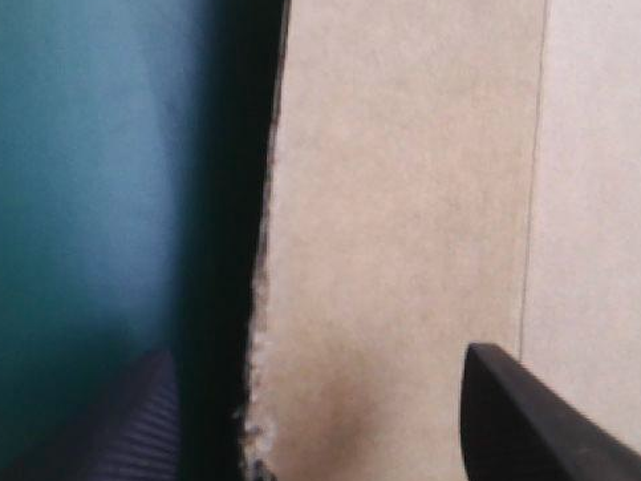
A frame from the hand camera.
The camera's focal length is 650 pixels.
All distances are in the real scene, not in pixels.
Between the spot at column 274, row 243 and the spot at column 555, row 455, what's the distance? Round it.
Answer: The Euclidean distance from the spot at column 274, row 243 to the spot at column 555, row 455 measures 2 inches.
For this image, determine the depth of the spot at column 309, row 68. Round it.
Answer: The depth at the spot at column 309, row 68 is 5 inches.
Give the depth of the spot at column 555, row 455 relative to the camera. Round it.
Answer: The depth of the spot at column 555, row 455 is 3 inches.
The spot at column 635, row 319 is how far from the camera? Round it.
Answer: Looking through the camera, the spot at column 635, row 319 is about 8 inches away.
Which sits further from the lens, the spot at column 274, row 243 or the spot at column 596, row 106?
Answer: Checking the spot at column 596, row 106 against the spot at column 274, row 243, the farther from the camera turns out to be the spot at column 596, row 106.
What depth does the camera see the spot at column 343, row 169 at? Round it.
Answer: Along the camera's viewing axis, the spot at column 343, row 169 is 5 inches out.
